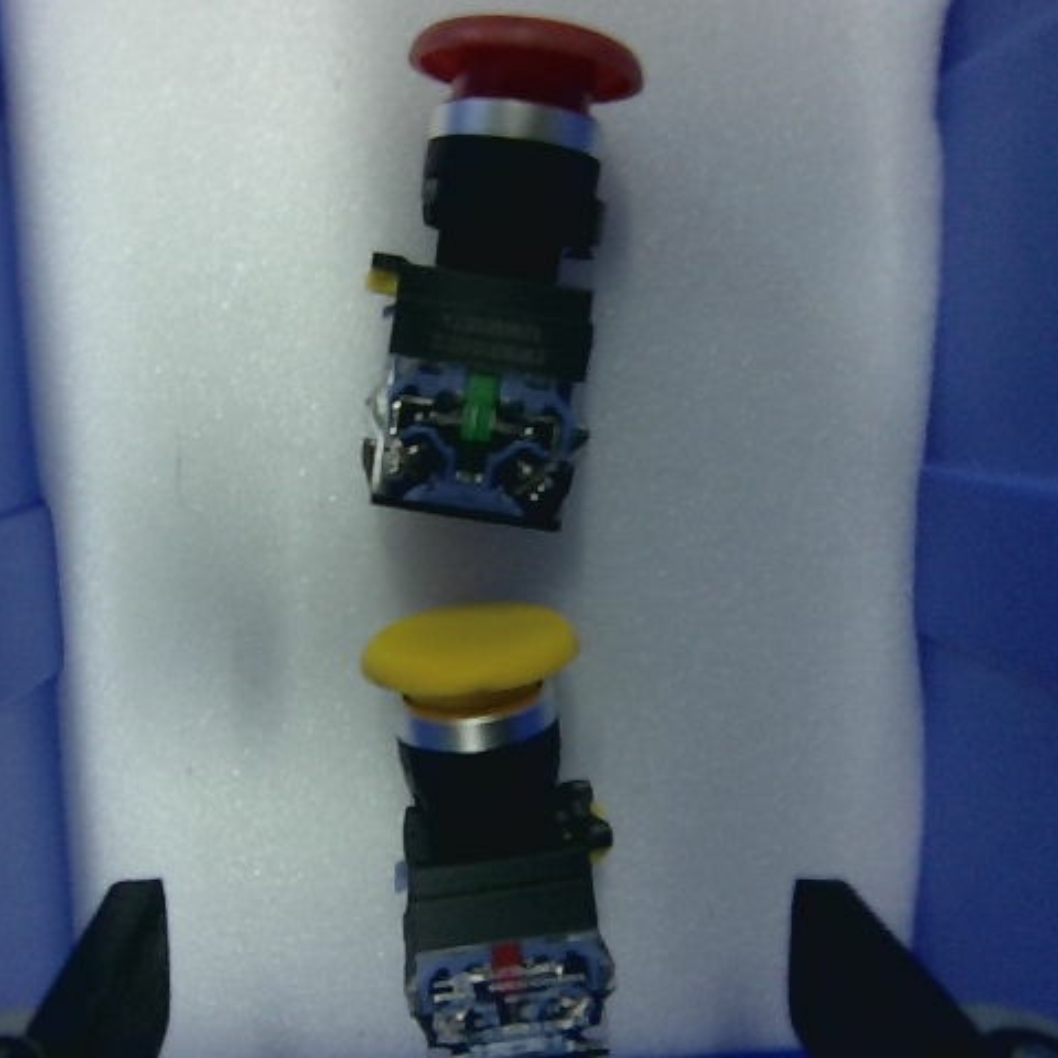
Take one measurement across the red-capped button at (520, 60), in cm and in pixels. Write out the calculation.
Physical size ≈ 3.5 cm
Edge pixels: (413, 49), (639, 73)
Size in the image = √((639 − 413)² + (73 − 49)²) = 227 px
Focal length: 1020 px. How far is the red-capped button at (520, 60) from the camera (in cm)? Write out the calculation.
Depth = focal length × physical size / size in the image = 1020 × 3.5 / 227 = 15.7 cm
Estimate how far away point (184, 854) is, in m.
0.212
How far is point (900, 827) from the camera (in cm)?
20.8
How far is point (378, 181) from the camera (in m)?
0.190
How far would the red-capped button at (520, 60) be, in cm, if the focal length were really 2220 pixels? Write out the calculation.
Depth = focal length × physical size / size in the image = 2220 × 3.5 / 227 = 34.2 cm
